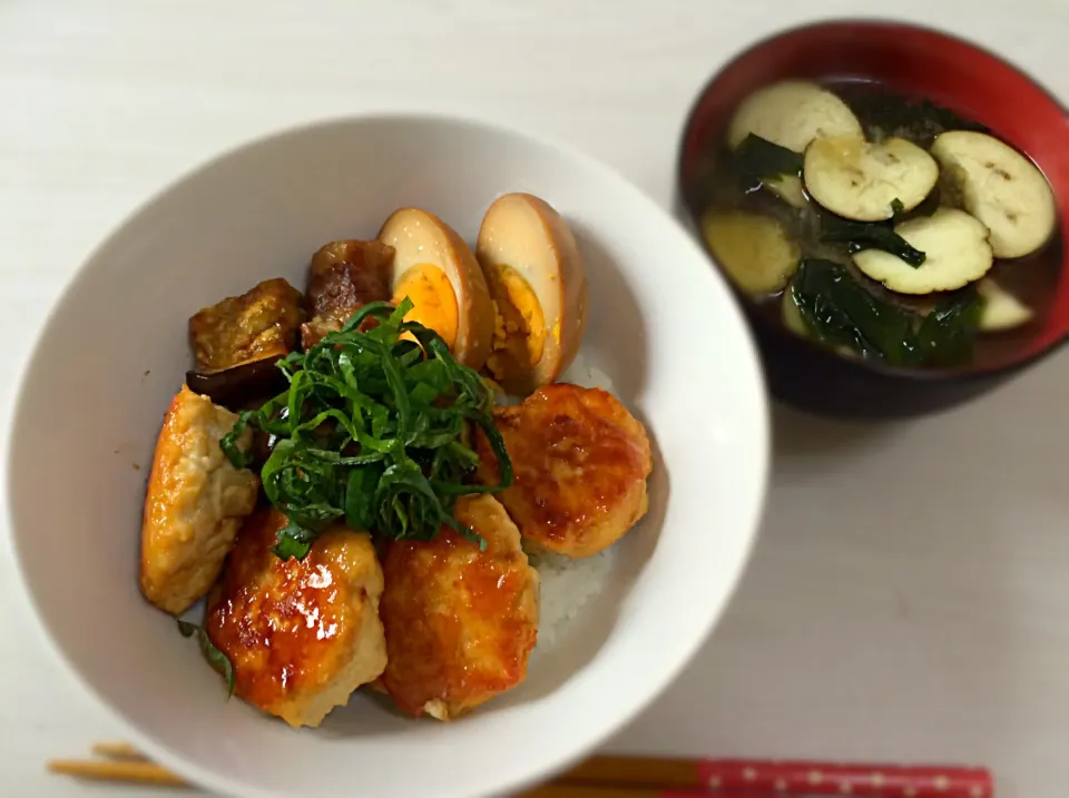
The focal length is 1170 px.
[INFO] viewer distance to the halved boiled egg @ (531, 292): 27.7 centimetres
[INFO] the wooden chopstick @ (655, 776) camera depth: 25.8 centimetres
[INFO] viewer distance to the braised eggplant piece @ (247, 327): 27.2 centimetres
